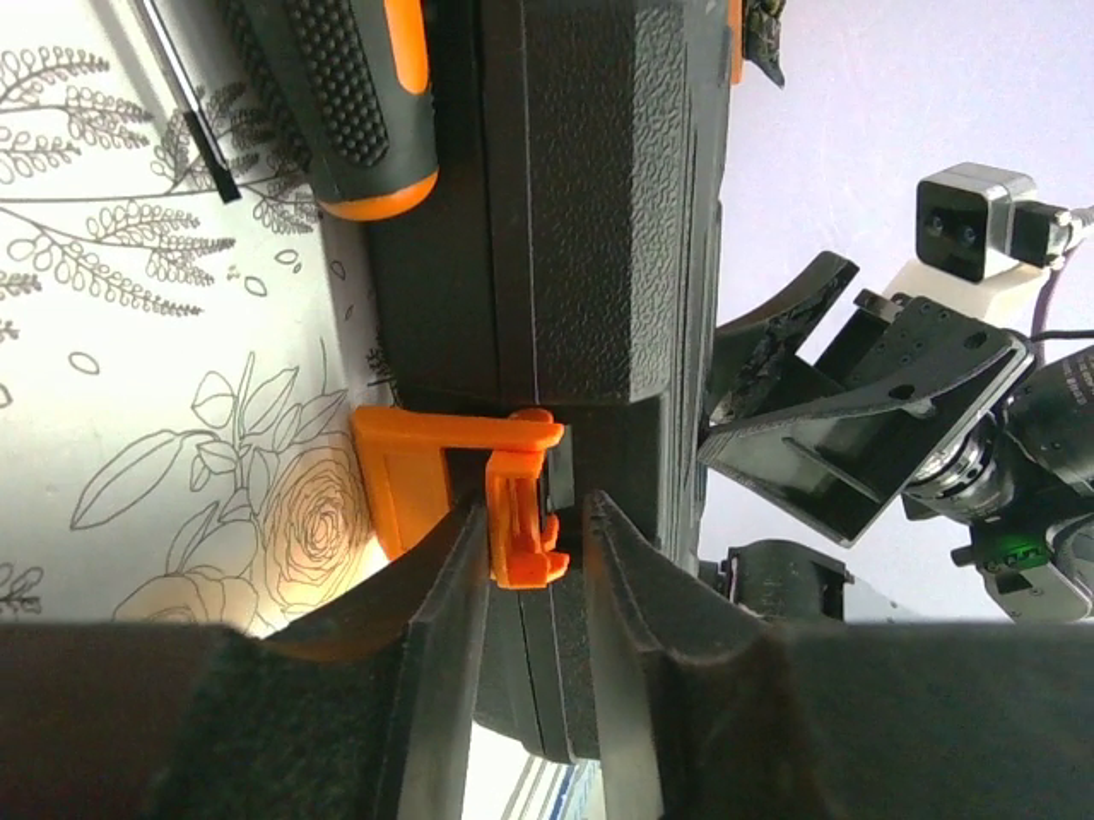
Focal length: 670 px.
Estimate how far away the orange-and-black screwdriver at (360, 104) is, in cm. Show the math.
Real span ≈ 2.6 cm
Endpoints: (269, 112), (431, 99)
Span in pixels = sqrt((431 - 269)^2 + (112 - 99)^2) = 163 px
Depth = focal length * real span / span in pixels = 670 * 2.6 / 163 = 10.7 cm
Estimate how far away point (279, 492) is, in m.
0.13
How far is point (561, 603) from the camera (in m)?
0.17
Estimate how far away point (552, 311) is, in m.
0.13
